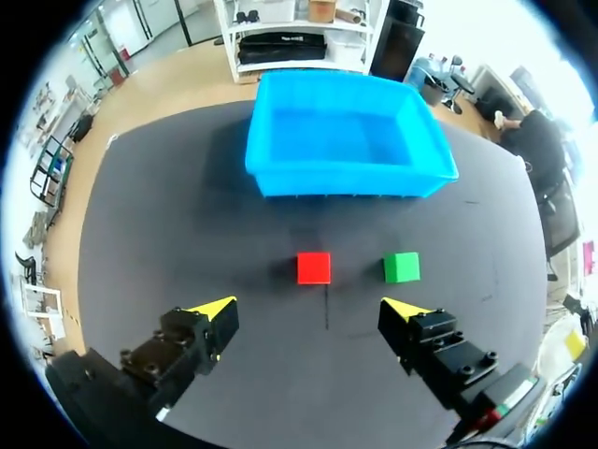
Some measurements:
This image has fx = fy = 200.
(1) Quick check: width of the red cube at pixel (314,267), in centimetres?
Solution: 3.2 centimetres wide.
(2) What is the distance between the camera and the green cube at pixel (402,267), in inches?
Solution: I'd estimate 7.1 inches.
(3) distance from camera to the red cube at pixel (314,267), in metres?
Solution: The red cube at pixel (314,267) sits about 0.181 metres away.
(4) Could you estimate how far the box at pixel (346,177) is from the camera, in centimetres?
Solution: Approximately 18.5 centimetres.
